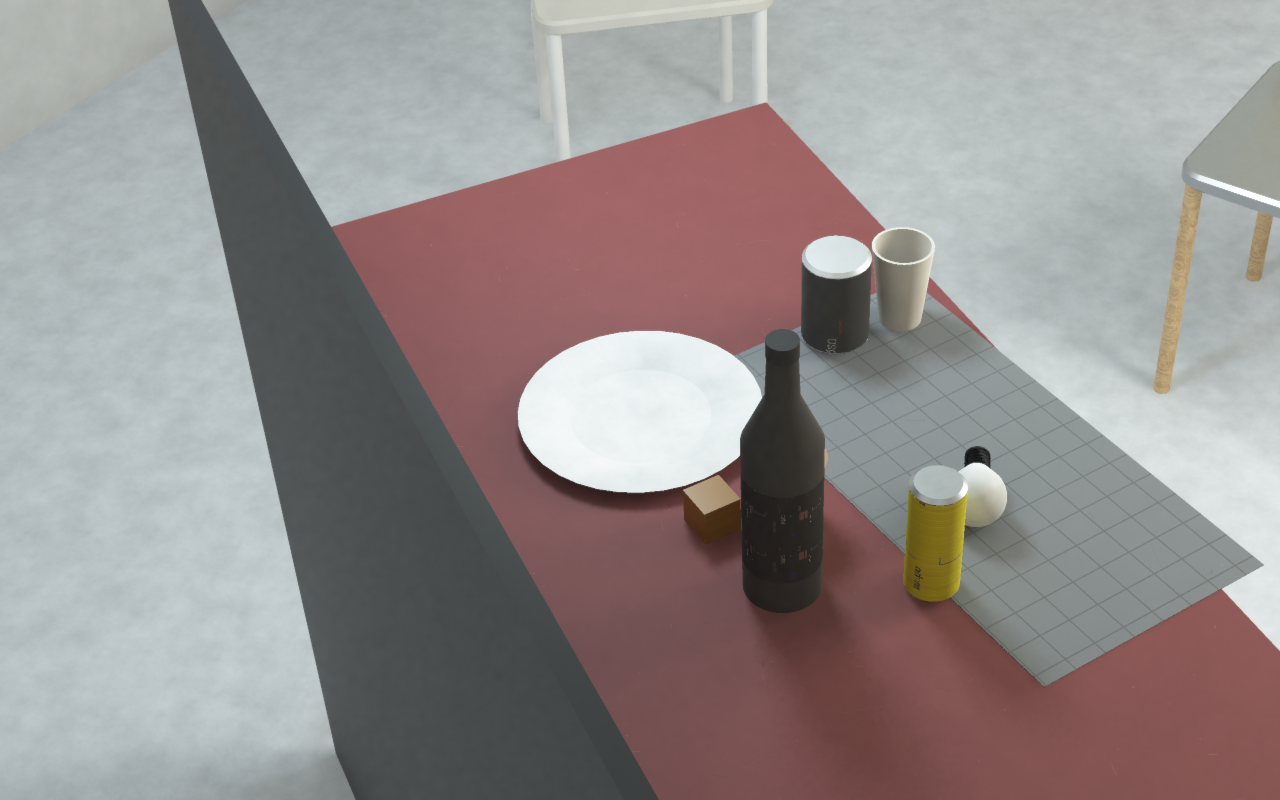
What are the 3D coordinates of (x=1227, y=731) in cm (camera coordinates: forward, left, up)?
(178.4, -51.5, -29.1)

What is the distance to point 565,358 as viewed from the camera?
7.189 feet

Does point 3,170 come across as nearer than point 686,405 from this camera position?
No

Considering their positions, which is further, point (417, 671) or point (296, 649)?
point (296, 649)

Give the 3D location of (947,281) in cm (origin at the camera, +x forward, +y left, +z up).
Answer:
(377.8, -57.1, 22.0)

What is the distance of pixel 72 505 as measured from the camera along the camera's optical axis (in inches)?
134.81

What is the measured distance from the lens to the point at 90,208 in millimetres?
4084

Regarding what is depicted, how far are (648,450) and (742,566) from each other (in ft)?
0.70

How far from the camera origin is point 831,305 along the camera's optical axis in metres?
2.15

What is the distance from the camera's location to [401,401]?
159.6cm

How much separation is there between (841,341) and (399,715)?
0.62 m

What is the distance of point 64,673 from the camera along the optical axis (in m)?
3.14

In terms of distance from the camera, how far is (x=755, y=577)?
1.90 m

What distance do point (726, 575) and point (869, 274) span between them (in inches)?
15.42

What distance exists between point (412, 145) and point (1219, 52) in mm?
1723

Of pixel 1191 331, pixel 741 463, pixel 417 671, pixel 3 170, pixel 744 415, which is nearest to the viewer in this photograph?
pixel 741 463

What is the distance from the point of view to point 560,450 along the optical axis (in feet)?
6.83

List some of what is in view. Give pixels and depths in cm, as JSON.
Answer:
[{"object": "can", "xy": [935, 533], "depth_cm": 185.1}, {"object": "bulb", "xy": [982, 489], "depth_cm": 194.9}]
